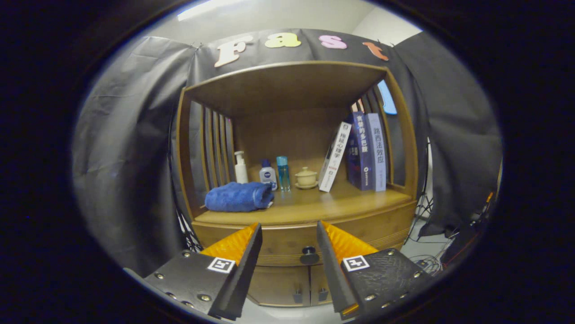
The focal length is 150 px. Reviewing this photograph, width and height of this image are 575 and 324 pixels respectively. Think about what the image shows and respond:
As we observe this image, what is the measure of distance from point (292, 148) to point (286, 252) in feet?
1.50

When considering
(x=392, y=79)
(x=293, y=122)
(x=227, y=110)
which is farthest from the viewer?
(x=293, y=122)

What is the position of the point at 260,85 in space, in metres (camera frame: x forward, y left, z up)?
(0.344, 0.084, 0.263)

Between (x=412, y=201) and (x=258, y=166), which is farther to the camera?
(x=258, y=166)

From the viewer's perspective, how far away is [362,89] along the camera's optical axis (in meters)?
0.39

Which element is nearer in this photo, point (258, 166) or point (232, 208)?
point (232, 208)

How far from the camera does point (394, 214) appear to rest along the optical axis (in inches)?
9.72

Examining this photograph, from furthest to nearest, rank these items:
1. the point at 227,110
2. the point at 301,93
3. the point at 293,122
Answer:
1. the point at 293,122
2. the point at 227,110
3. the point at 301,93

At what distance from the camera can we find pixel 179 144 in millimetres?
263

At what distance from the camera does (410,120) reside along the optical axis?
0.24 metres

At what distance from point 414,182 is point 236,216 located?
1.416ft

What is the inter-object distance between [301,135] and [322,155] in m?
0.13

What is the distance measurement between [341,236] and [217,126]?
526 mm

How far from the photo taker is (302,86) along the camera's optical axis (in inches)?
14.79

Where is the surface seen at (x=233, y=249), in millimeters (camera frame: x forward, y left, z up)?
(86, 41, -68)

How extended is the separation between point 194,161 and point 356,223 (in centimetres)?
77.3

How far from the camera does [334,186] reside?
0.50m

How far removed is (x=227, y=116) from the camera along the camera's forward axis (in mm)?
542

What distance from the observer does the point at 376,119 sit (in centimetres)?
34.9

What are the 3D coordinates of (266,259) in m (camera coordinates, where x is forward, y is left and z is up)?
(0.268, 0.055, -0.235)

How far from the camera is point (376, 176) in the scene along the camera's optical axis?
14.28 inches

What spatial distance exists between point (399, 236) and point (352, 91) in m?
0.52
